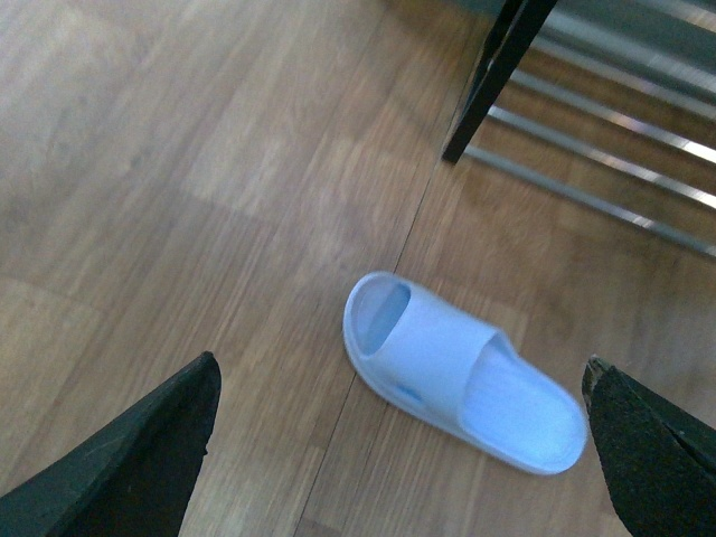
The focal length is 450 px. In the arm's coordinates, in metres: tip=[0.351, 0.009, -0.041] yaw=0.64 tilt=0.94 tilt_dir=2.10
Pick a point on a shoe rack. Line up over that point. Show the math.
Shoe rack: at (498, 67)
Where the gripper would land: (302, 442)
Gap right in the picture ≈ 0.137 m
Gap up in the picture ≈ 0.293 m
Picture right, in the arm's axes = (cos(yaw), sin(yaw)) = (cos(0.64), sin(0.64)) = (0.802, 0.597)
Picture up, in the arm's axes = (-sin(yaw), cos(yaw)) = (-0.597, 0.802)
Move = gap right · picture right + gap up · picture up = 0.137 · (0.802, 0.597) + 0.293 · (-0.597, 0.802) = (-0.065, 0.317) m
New position = tip + move = (0.351, 0.009) + (-0.065, 0.317) = (0.286, 0.326) m
Length of the move = √((-0.065)² + 0.317²) = 0.324 m
Lined up before moving (within 0.02 m)? 0.324 ≥ 0.02, so no
